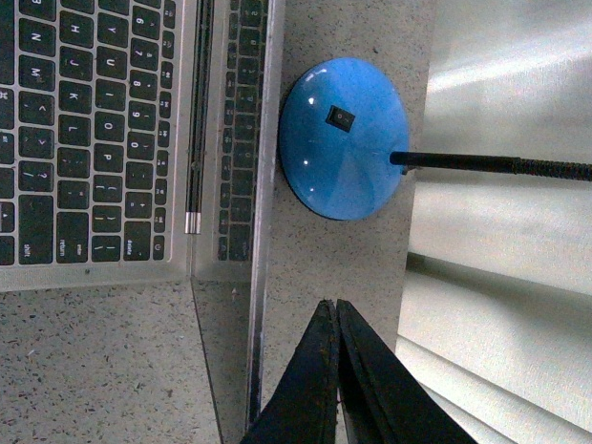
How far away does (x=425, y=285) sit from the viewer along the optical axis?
0.404 meters

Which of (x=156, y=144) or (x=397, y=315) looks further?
(x=397, y=315)

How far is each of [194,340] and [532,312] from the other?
27.9 centimetres

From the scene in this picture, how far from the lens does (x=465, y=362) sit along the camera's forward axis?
13.33 inches

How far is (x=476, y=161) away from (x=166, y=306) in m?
0.243

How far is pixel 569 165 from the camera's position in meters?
0.221

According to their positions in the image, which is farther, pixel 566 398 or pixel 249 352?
pixel 566 398

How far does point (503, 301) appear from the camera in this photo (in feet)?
1.120

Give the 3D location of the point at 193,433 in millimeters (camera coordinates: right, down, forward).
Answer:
(-81, 168, 297)

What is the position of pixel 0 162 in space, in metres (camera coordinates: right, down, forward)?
(-0.162, -0.032, 0.206)

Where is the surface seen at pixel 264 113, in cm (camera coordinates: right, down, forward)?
(-0.6, -2.0, 6.9)

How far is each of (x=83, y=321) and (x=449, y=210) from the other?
32.1cm

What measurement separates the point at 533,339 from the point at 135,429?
0.311m

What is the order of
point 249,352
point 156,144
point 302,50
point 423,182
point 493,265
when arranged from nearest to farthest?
point 249,352 → point 156,144 → point 302,50 → point 493,265 → point 423,182

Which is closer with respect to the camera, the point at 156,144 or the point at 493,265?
the point at 156,144

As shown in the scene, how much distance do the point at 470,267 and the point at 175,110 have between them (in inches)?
11.49

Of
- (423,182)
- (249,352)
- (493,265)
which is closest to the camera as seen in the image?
(249,352)

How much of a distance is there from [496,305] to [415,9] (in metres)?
0.292

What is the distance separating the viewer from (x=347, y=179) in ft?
1.058

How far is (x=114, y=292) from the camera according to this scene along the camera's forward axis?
0.832ft

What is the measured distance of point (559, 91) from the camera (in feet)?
0.954

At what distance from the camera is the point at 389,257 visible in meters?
0.393

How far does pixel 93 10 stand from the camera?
0.722ft
